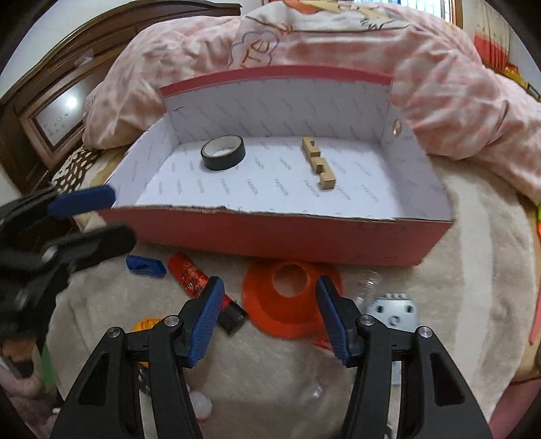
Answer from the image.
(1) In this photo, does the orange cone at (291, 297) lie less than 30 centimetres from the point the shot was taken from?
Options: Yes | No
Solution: Yes
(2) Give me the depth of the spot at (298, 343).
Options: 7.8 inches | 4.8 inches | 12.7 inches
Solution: 4.8 inches
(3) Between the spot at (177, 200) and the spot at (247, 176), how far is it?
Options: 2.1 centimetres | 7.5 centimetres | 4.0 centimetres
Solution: 7.5 centimetres
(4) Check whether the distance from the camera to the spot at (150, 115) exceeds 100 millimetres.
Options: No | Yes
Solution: Yes
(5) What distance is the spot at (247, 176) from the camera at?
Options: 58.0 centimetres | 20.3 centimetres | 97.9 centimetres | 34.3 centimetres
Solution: 20.3 centimetres
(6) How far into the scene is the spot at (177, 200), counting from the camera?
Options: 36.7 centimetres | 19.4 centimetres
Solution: 19.4 centimetres
